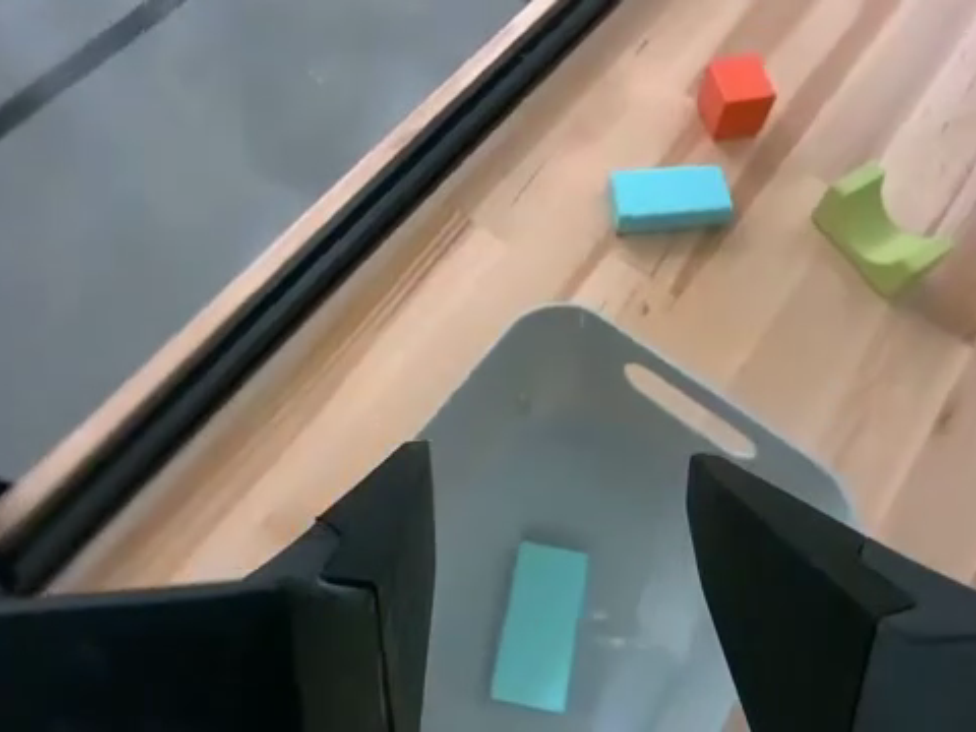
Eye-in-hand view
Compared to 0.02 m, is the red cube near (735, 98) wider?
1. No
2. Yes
2
